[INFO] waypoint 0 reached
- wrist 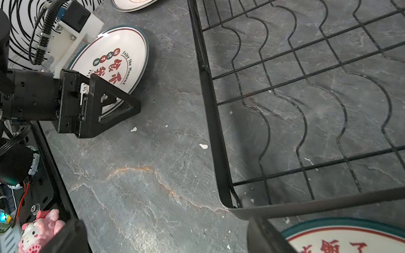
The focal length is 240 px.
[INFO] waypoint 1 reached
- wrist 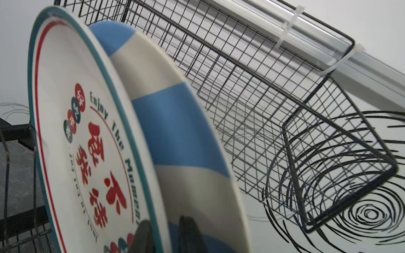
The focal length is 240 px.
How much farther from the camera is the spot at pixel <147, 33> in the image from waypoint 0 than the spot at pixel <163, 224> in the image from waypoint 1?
36 centimeters
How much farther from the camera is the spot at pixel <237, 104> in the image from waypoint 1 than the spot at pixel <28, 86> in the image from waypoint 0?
13 centimeters
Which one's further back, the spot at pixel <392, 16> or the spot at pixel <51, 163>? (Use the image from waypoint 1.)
The spot at pixel <392, 16>
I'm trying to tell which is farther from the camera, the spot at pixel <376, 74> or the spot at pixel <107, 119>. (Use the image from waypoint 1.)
The spot at pixel <376, 74>
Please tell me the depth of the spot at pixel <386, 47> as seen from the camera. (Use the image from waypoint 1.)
Approx. 31 centimeters
